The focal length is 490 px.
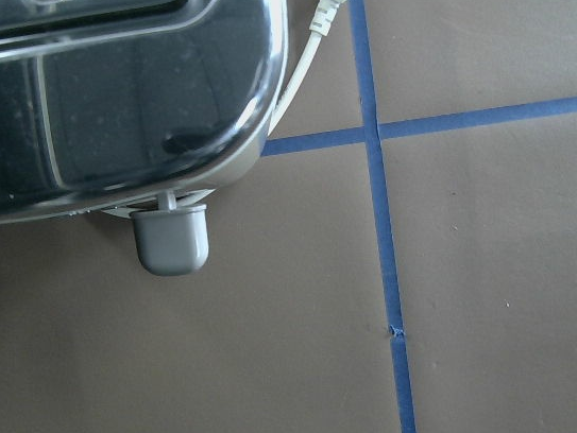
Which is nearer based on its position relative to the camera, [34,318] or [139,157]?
[139,157]

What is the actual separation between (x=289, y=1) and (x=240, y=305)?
19.7 centimetres

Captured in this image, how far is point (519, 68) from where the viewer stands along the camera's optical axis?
0.33 meters

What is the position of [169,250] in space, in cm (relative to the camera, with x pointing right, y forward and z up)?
(-4.5, 18.6, -1.3)

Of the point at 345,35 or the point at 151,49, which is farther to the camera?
the point at 345,35

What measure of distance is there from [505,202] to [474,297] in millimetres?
67

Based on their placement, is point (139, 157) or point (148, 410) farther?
point (148, 410)

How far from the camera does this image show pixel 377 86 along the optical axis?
0.32m

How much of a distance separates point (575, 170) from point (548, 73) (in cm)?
6.6

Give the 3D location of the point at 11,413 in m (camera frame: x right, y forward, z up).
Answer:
(-0.184, 0.317, -0.131)

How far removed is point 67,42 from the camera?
0.13m

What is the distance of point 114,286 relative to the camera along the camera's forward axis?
0.32 meters

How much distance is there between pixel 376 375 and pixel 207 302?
0.12 metres

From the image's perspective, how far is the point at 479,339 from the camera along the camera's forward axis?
33.7cm

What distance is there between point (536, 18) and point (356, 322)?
0.23 metres

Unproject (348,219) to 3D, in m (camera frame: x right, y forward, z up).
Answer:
(0.039, 0.327, -0.002)

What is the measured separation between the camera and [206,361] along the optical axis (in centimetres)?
32.5

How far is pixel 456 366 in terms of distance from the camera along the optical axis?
33.7 cm

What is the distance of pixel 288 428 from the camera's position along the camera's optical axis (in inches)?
13.03

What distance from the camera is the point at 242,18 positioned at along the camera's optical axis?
138 mm

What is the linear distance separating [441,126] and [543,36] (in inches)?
3.46
